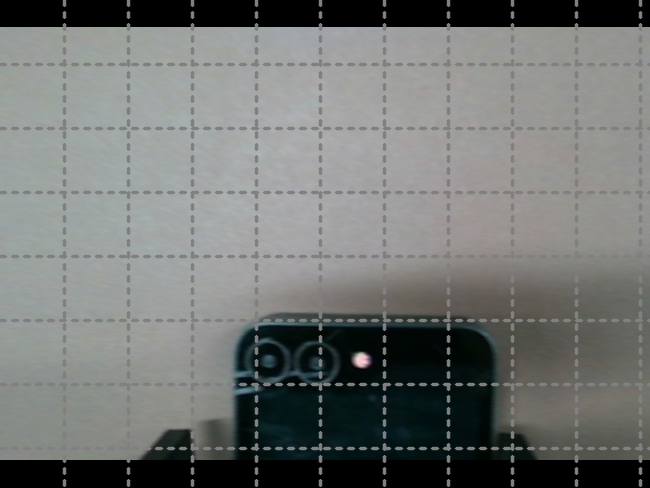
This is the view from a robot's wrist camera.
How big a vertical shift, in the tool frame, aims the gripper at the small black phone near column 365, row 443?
1 centimeter up

